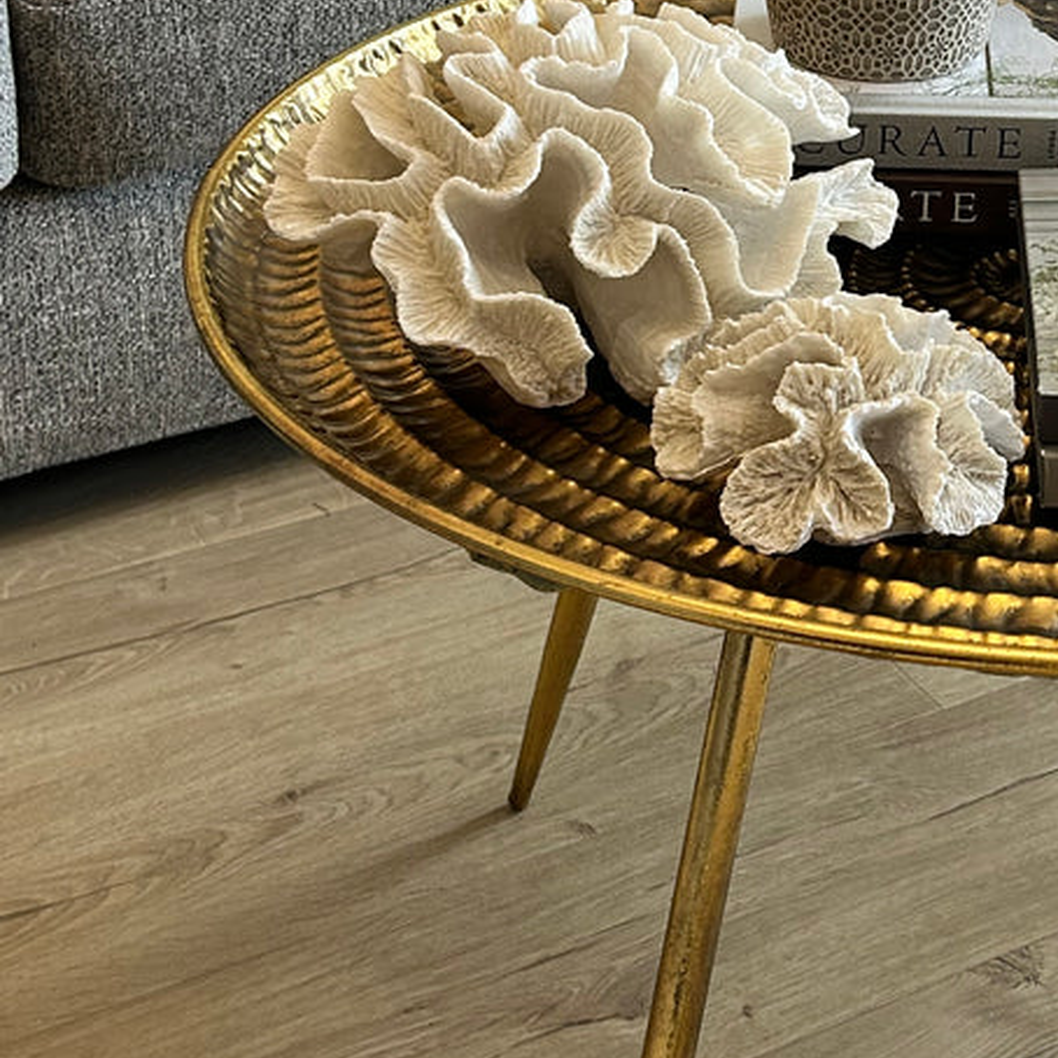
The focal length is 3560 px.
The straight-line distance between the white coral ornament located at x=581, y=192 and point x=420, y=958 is 56cm.
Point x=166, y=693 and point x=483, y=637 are 18cm apart.
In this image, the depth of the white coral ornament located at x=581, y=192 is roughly 142cm.
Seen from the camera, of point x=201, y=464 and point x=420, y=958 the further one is point x=201, y=464.
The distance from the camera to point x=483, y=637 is 205cm.
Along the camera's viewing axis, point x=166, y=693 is 198cm out.
